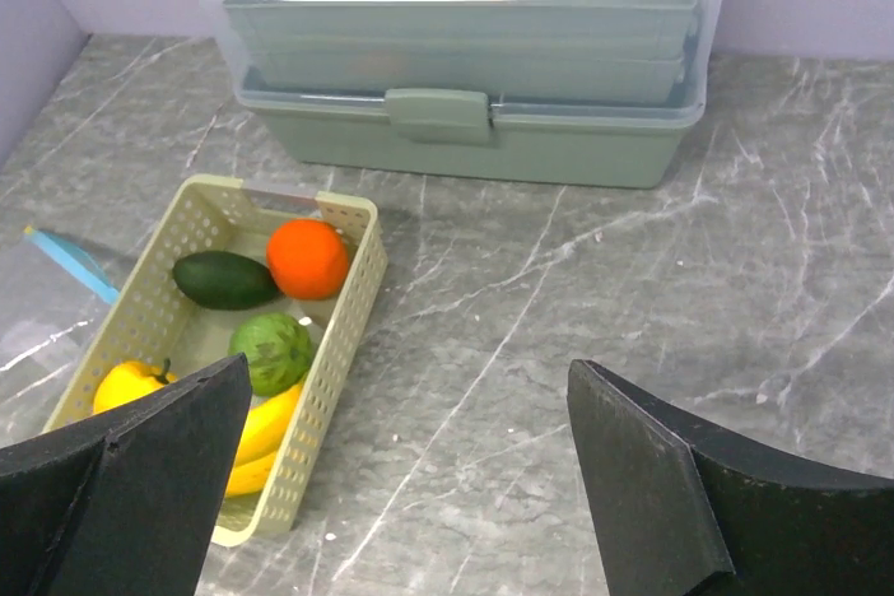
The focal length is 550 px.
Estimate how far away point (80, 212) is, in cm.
66.4
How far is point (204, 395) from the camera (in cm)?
12.1
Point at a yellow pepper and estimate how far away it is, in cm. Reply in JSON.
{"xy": [135, 380], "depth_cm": 46.4}
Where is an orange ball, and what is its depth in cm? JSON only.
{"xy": [305, 250], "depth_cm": 49.2}
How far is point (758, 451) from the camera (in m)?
0.083
